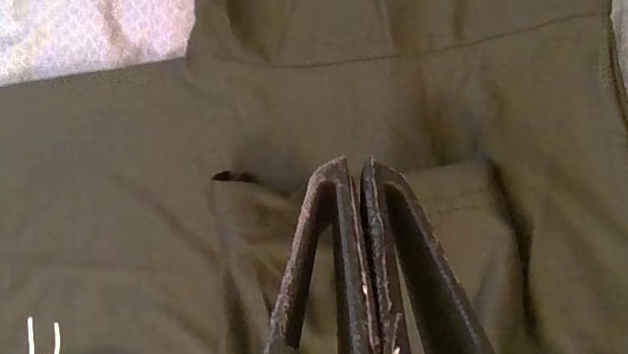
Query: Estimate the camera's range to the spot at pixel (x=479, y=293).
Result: About 240 mm.
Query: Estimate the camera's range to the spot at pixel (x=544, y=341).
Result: About 233 mm.
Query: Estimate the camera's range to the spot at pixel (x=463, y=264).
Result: About 243 mm.
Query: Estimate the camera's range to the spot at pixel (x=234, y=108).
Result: About 295 mm.
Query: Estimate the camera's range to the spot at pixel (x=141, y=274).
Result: About 326 mm.
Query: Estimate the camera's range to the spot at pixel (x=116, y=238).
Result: About 333 mm.
